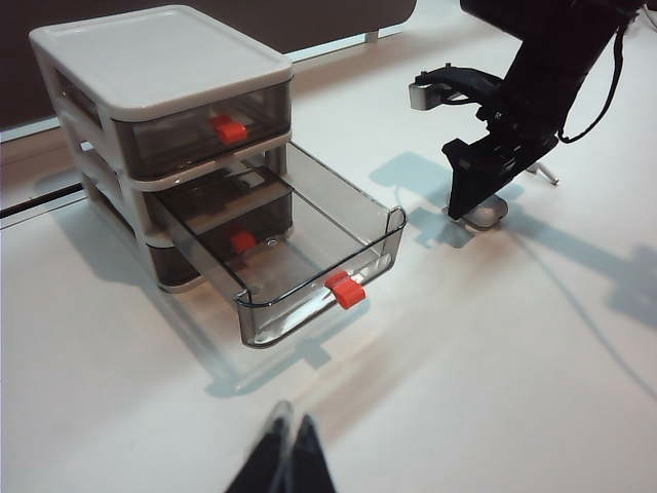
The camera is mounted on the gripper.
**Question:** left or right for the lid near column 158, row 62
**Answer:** left

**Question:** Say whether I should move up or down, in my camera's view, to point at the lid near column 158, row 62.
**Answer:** up

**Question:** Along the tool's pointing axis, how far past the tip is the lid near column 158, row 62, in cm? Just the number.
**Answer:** 27.6

